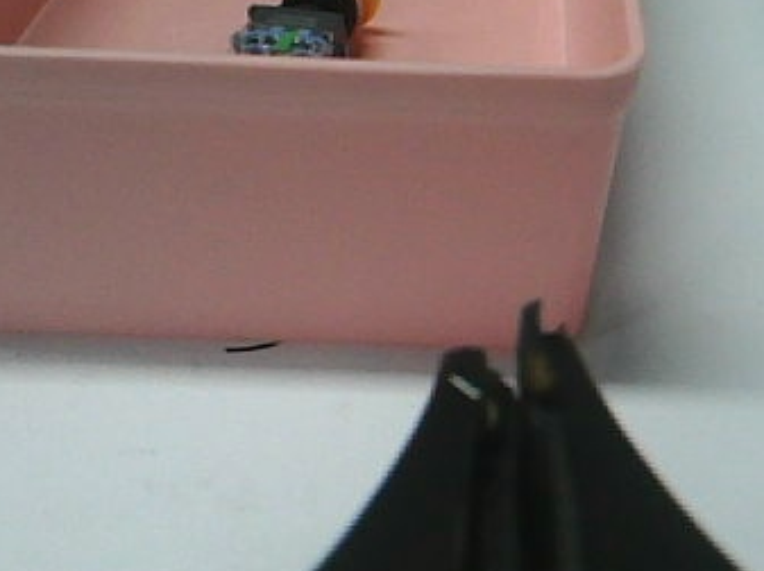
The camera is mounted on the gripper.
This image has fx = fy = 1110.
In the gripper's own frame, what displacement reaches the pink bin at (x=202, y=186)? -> The gripper should go 76 mm left, 41 mm down and 156 mm forward.
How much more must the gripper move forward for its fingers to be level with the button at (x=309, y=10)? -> 294 mm or so.
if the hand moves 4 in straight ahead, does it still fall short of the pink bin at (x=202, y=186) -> Yes
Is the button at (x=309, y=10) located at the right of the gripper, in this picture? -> No
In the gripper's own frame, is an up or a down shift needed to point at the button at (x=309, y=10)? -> In the gripper's own frame, the vertical direction toward the button at (x=309, y=10) is down.
